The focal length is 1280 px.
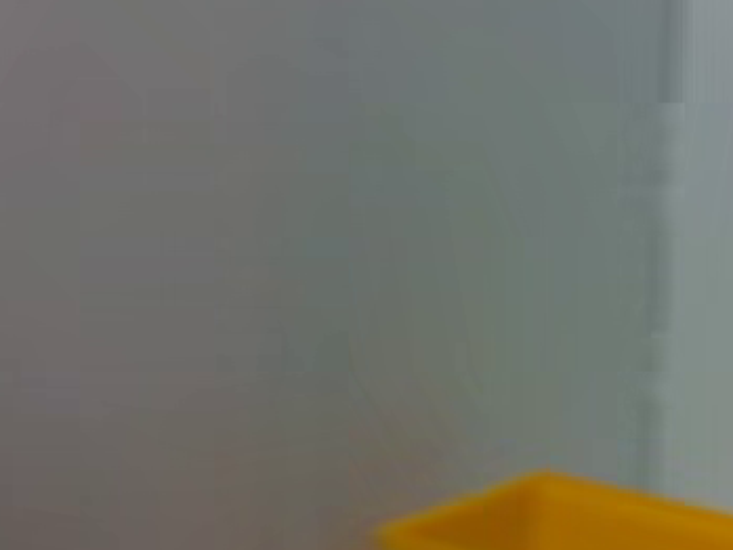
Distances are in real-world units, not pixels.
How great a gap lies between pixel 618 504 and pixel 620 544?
2.0cm

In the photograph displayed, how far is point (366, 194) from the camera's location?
0.64 meters

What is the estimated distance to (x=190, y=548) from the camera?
1.845 feet

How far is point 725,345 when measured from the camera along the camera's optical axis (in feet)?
2.76

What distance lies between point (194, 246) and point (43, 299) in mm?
79

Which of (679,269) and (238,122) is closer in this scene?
(238,122)

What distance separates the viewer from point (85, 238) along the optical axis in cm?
50.2

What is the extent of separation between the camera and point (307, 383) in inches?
24.28

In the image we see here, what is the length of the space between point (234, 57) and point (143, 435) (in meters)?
0.17

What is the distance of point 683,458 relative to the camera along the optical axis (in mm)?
862

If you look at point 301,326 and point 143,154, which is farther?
point 301,326

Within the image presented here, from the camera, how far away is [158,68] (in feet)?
1.72

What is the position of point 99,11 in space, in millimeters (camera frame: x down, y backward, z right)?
(-98, -498, -99)

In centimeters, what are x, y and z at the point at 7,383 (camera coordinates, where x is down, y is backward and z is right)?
(4.0, -47.9, -13.0)

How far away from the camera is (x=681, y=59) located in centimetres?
83.9

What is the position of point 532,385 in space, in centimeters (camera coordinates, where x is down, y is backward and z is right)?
(7.0, -80.0, 10.5)

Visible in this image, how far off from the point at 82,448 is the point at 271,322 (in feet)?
0.38

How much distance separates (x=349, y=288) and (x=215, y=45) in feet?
0.48

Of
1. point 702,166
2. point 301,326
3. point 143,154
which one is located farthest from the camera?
point 702,166

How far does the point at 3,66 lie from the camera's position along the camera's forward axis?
467 millimetres

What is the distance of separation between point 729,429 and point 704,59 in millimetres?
247

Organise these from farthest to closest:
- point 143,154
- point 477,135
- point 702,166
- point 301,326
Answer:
point 702,166 → point 477,135 → point 301,326 → point 143,154

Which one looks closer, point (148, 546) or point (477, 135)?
point (148, 546)
